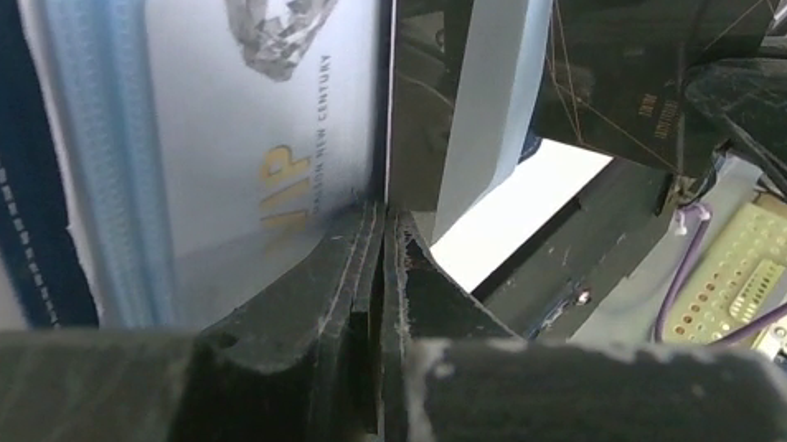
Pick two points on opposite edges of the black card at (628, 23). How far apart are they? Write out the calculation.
True span ≈ 5.3 cm
Endpoints: (555, 11), (758, 45)
Span in pixels = √((758 − 555)² + (45 − 11)²) = 206 px
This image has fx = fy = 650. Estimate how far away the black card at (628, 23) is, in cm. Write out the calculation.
Depth = focal length × true span / span in pixels = 650 × 5.3 / 206 = 16.7 cm
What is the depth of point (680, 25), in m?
0.166
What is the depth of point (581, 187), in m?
0.295
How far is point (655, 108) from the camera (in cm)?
18.2
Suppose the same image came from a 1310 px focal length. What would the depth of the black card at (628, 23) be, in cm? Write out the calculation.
Depth = focal length × true span / span in pixels = 1310 × 5.3 / 206 = 33.7 cm
